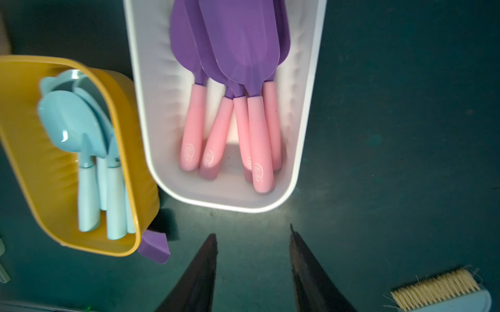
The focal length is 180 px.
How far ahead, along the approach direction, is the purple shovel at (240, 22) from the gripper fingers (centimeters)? Roughly 13.0cm.
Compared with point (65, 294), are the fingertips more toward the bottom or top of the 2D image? The fingertips are nearer the top of the 2D image than point (65, 294).
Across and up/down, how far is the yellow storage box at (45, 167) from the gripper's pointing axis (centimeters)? Go 29.4cm to the left and 4.8cm down.
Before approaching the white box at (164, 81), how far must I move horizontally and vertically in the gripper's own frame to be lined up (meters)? The gripper should go 0.096m to the left and 0.062m up.
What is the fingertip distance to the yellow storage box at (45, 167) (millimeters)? The gap is 332mm.
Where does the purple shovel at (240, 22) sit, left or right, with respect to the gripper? Going by the photo, left.
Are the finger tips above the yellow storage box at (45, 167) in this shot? No.
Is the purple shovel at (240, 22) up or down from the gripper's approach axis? Shift up.
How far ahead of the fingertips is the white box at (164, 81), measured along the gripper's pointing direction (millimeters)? That'd be 139mm.
